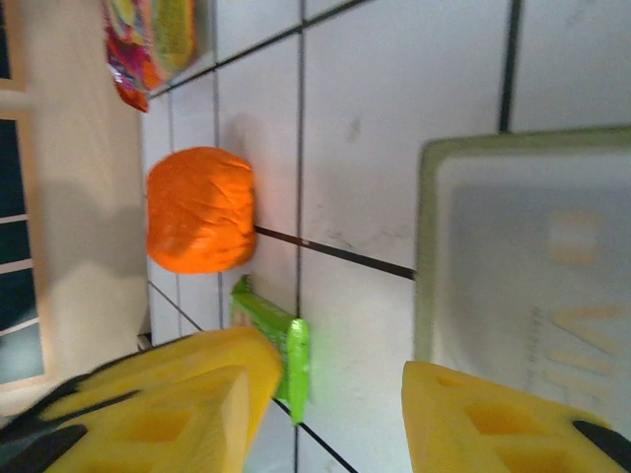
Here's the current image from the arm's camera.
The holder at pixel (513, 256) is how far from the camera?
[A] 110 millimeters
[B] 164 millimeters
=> [A]
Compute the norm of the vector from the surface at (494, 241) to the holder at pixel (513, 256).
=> 7 millimeters
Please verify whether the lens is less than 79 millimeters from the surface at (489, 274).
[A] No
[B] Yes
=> [A]
